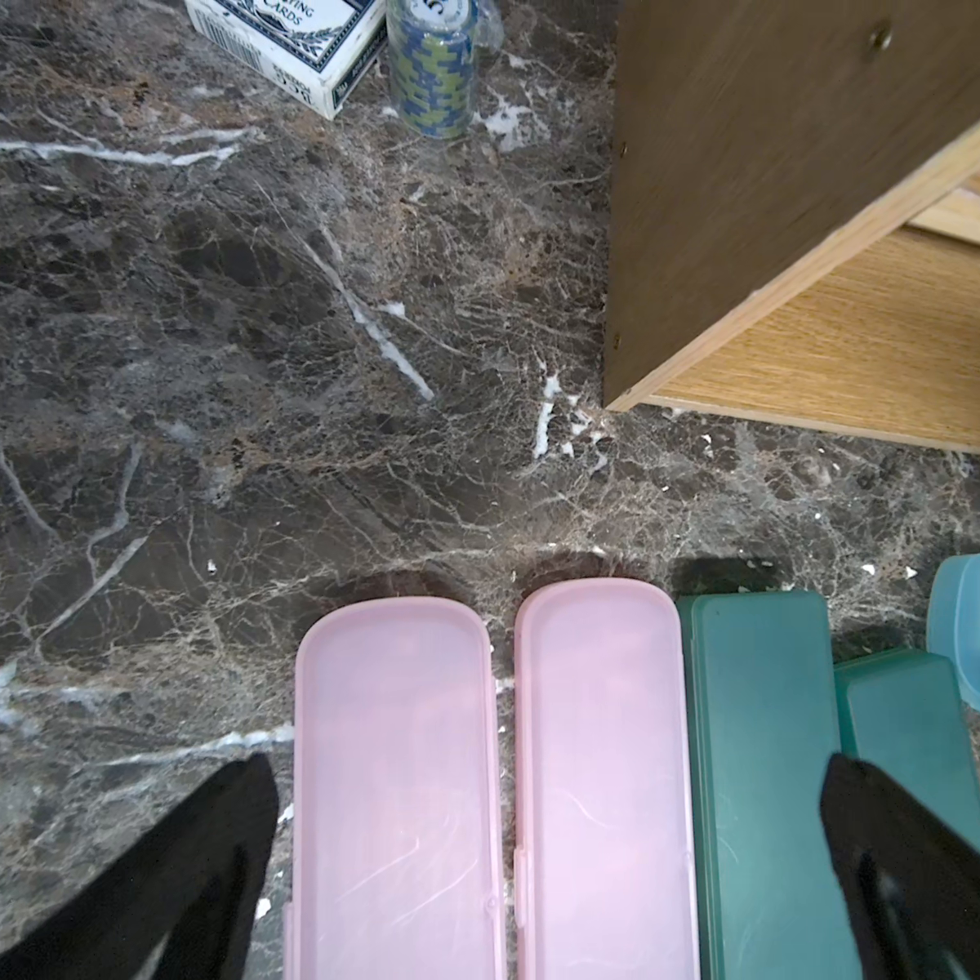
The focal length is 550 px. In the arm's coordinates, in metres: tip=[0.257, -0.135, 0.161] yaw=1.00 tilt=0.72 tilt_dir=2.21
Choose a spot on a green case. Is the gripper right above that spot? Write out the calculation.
Green case: at (755, 641)
Going straight down, the gripper lands at: (462, 677)
Error right in the picture: about 0.130 m
Error up in the picture: about 0.011 m
Picture right, in the arm's axes = (cos(yaw), sin(yaw)) = (cos(1.00), sin(1.00)) = (0.540, 0.841)
Picture up, in the arm's axes = (-sin(yaw), cos(yaw)) = (-0.841, 0.540)
Move = error right * picture right + error up * picture up = 0.130 * (0.540, 0.841) + 0.011 * (-0.841, 0.540) = (0.061, 0.115) m
Target = tip + move = (0.257, -0.135) + (0.061, 0.115) = (0.318, -0.020) m
Distance to move = sqrt(0.061^2 + 0.115^2) = 0.130 m
Lined up (within 0.02 m)? 0.130 >= 0.02, so no
